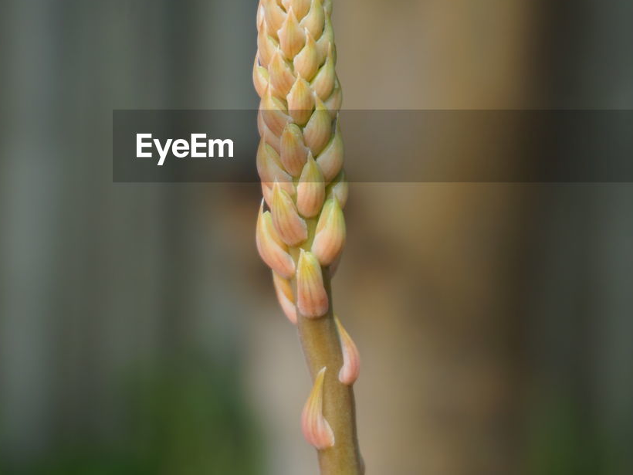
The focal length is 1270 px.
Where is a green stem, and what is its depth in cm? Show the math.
Position in the image: (333, 390)
Endpoints: (309, 220), (345, 473)
Span in pixels = √((345 − 309)² + (473 − 220)²) = 256 px
Real span ≈ 5.7 cm
Depth = focal length × real span / span in pixels = 1270 × 5.7 / 256 = 28.3 cm
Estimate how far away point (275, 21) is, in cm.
29.7
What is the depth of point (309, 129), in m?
0.292
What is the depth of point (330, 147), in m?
0.292
